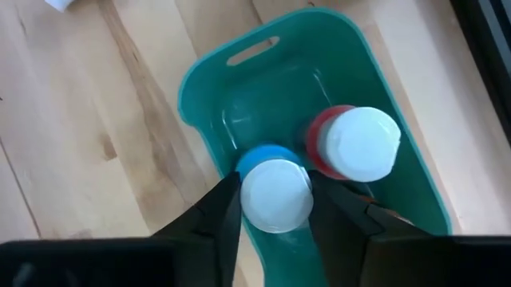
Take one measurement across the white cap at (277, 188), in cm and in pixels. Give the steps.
Physical size ~ 2.7 cm
Endpoints: (277, 159), (277, 233)
Apparent size = 233 - 159 = 74 px
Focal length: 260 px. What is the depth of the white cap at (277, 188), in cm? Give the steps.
Distance from the camera = focal length * physical size / apparent size = 260 * 2.7 / 74 = 9.5 cm
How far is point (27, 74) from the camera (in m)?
0.206
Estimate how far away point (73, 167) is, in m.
0.205
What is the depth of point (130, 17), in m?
0.200
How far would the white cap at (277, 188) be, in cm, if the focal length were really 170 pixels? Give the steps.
Distance from the camera = focal length * physical size / apparent size = 170 * 2.7 / 74 = 6.2 cm
